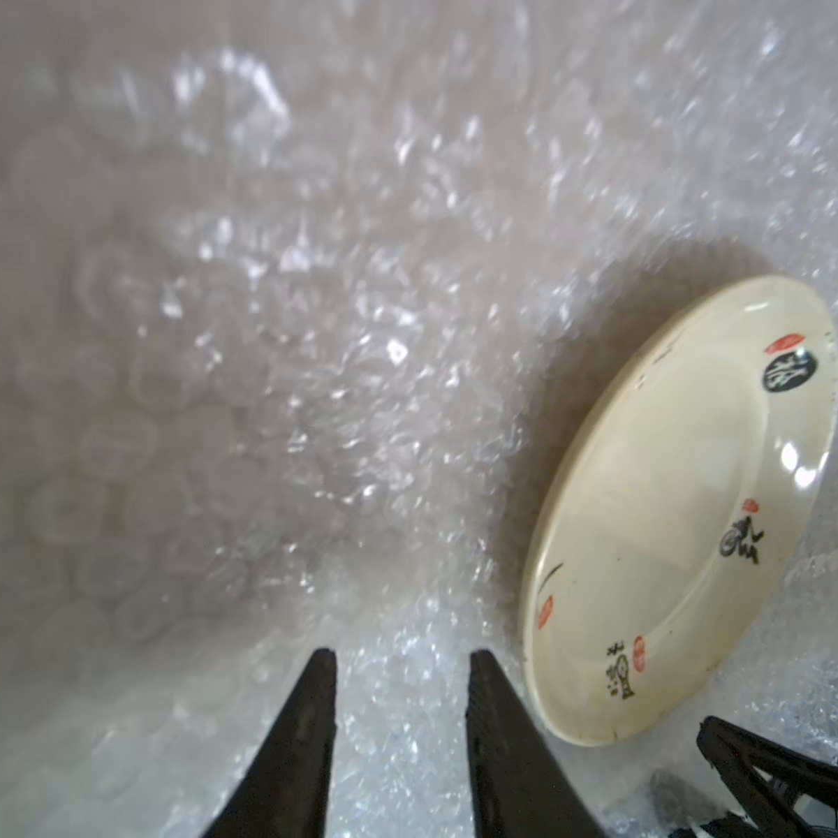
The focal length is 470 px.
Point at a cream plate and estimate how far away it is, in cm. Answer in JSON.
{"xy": [678, 522], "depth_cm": 17.6}
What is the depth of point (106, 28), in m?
0.070
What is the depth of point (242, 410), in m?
0.094
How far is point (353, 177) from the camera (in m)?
0.090
